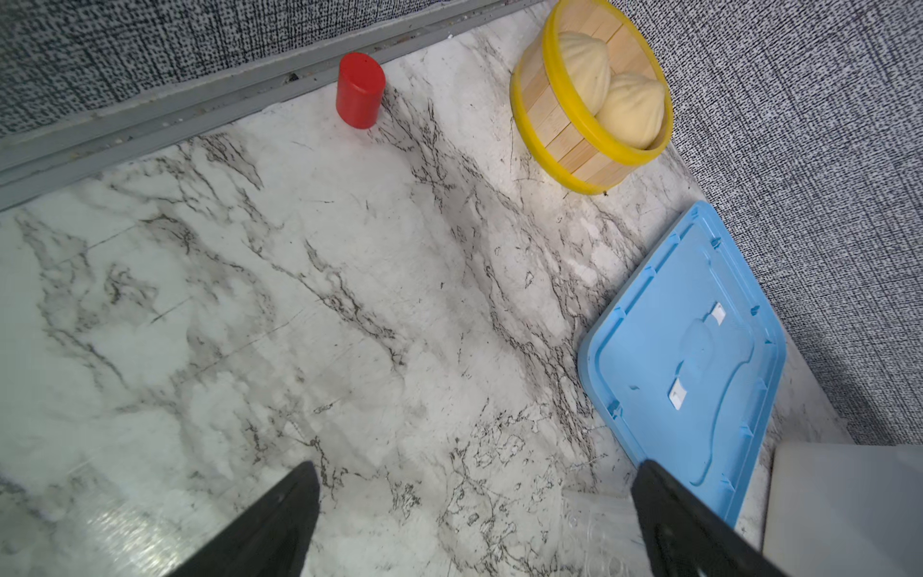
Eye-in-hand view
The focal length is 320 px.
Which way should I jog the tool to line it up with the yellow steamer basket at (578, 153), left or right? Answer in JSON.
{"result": "right"}
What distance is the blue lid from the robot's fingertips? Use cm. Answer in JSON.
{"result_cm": 34.7}
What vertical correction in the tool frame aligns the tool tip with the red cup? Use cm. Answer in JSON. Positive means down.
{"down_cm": -10.9}
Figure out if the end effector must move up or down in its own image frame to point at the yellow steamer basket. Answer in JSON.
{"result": "up"}
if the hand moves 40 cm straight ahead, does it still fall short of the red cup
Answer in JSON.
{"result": false}
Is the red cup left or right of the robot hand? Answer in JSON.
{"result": "left"}
